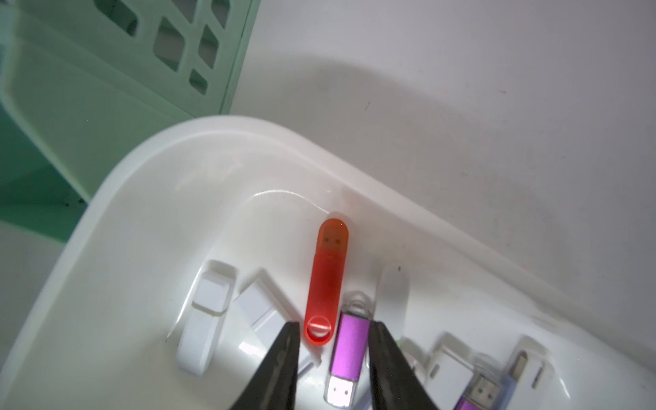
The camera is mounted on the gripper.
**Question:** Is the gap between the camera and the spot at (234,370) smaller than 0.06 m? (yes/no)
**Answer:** No.

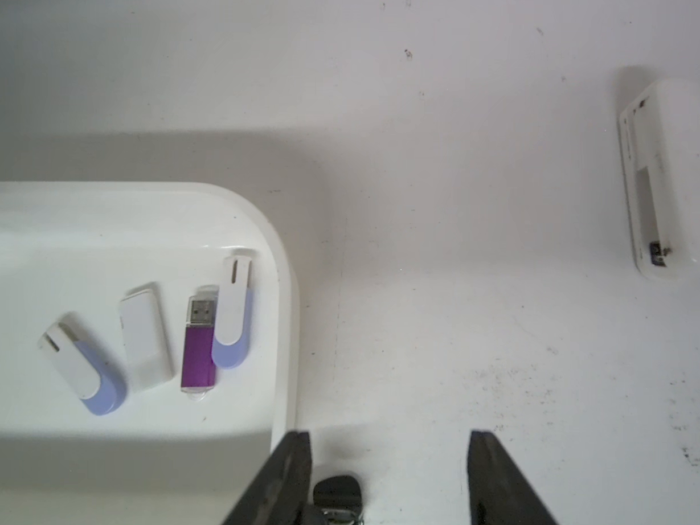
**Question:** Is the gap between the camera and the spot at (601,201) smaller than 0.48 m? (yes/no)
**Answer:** Yes.

